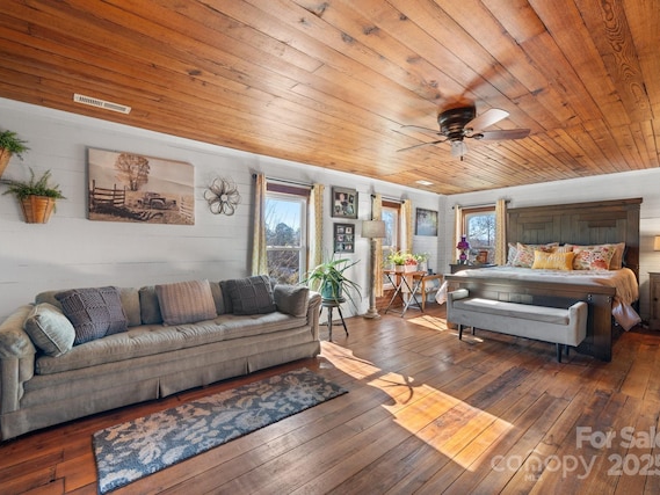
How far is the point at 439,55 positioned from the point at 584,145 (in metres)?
2.78

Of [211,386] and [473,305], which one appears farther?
[473,305]

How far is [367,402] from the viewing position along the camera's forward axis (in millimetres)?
2472

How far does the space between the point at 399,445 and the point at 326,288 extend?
2.37 meters

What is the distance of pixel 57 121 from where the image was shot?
281cm

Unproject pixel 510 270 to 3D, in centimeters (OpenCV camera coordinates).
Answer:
(265, 34, 477)

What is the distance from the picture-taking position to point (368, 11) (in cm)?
157

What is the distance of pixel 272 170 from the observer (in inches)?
168

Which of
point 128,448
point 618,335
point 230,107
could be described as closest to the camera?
point 128,448

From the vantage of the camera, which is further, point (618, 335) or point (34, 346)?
point (618, 335)

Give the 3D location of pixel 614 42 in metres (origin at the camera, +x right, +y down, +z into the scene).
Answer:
(1.59, -1.15, 1.83)

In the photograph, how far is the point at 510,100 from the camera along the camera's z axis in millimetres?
2512

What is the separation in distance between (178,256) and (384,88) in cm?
267

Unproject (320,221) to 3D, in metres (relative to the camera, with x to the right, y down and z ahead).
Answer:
(-0.14, -0.38, 4.76)

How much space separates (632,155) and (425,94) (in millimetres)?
3497

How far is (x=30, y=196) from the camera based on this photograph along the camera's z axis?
102 inches

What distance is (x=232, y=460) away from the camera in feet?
5.97

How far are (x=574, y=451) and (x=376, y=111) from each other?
107 inches

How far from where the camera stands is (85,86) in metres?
2.32

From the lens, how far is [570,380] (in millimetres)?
2914

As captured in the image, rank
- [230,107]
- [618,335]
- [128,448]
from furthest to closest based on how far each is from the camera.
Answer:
[618,335]
[230,107]
[128,448]

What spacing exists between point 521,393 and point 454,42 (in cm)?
264

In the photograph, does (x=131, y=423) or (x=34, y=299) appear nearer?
(x=131, y=423)
